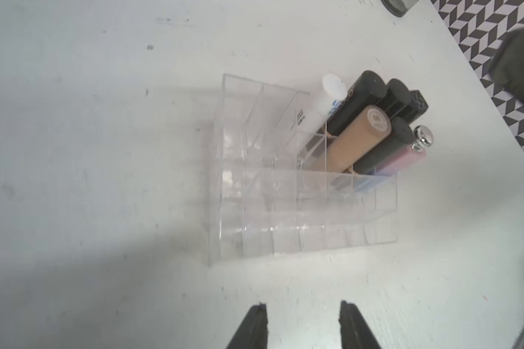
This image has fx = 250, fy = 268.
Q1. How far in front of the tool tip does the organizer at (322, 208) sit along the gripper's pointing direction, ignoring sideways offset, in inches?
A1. roughly 5.3in

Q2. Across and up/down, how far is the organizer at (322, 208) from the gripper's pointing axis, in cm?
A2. 2.8cm to the right, 4.9cm down

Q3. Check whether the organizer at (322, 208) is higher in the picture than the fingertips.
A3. yes

